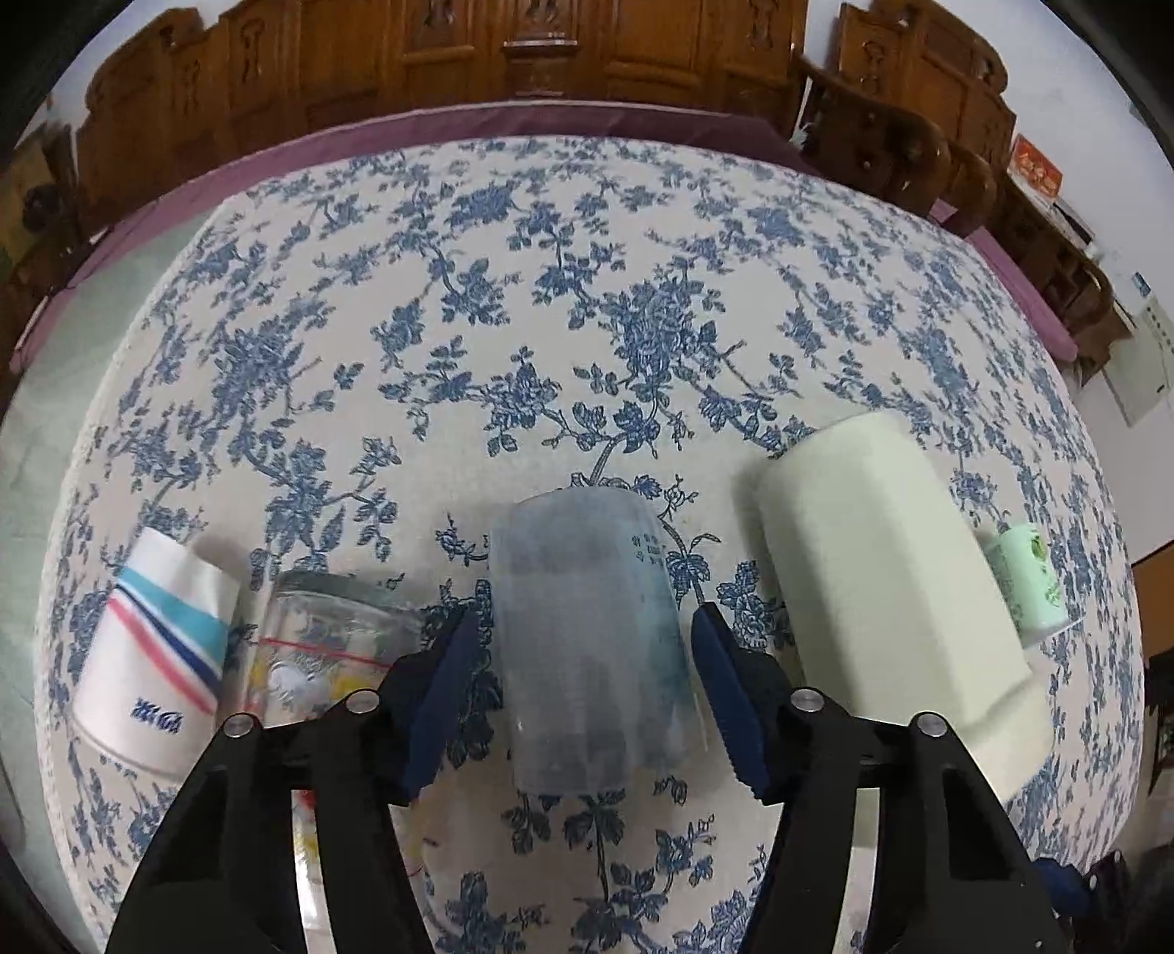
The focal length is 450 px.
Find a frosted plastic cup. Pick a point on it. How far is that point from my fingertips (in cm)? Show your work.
Where the fingertips would meet: pixel (585, 616), depth: about 13.1 cm
Frosted plastic cup: pixel (601, 704), depth: about 10.7 cm
Ahead = object depth - fingertip depth = 10.7 - 13.1 = -2.4 cm
Right of the fingertips: about 0.4 cm
Down from the fingertips: about 1.8 cm
Total distance = sqrt(ahead^2 + right^2 + down^2) = sqrt((-2.4)^2 + 0.4^2 + 1.8^2) = 3.0 cm
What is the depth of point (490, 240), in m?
0.252
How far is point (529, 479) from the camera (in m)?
0.184
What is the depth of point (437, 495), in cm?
17.8
